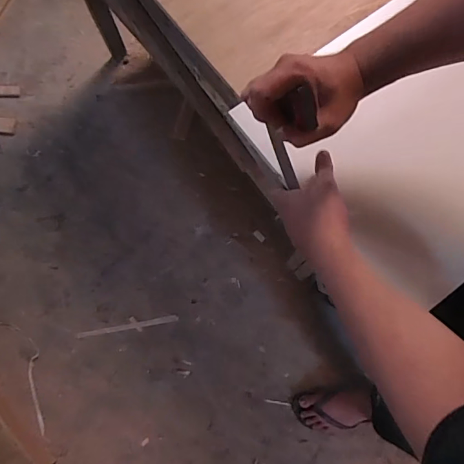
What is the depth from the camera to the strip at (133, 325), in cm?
134.3
